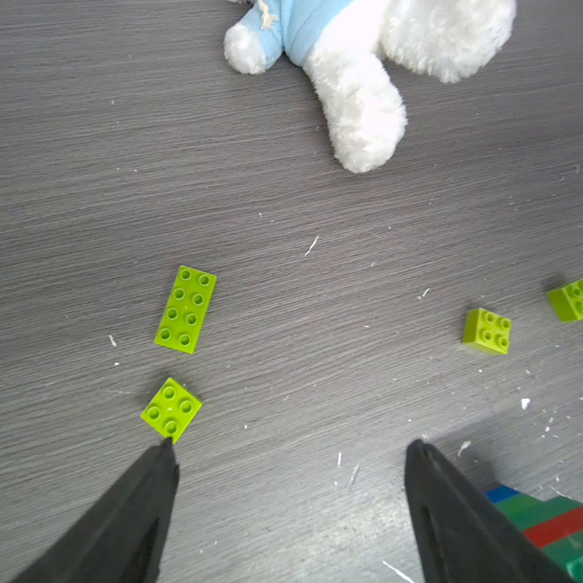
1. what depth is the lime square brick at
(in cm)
23.8
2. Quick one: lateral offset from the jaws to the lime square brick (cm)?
left: 8.3
